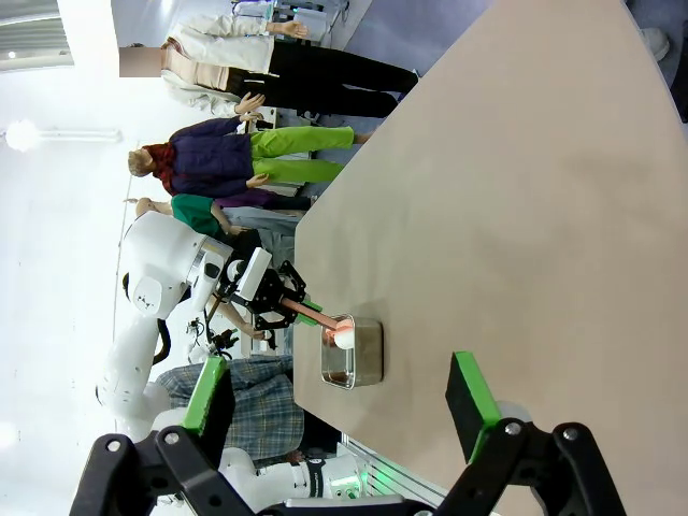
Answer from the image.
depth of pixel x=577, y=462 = 9 centimeters.
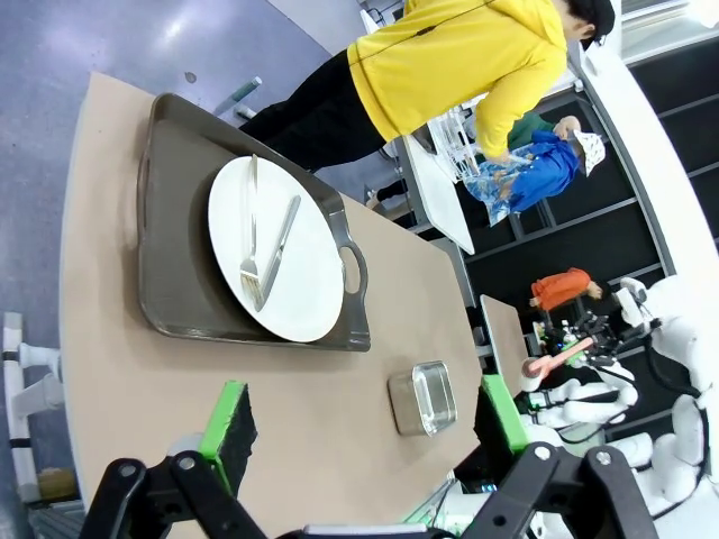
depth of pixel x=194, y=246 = 42 centimeters.
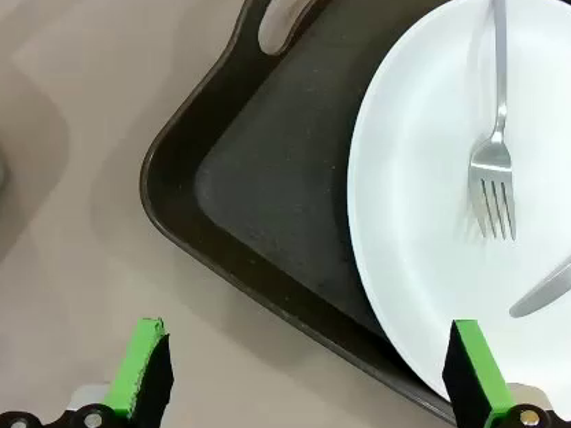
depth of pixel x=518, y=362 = 25 centimeters.
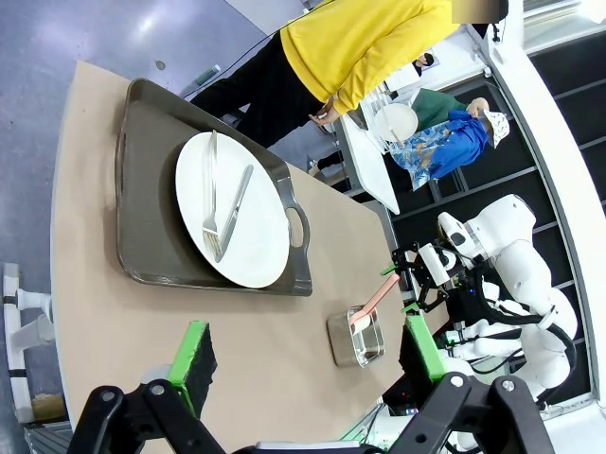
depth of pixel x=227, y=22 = 271 centimeters.
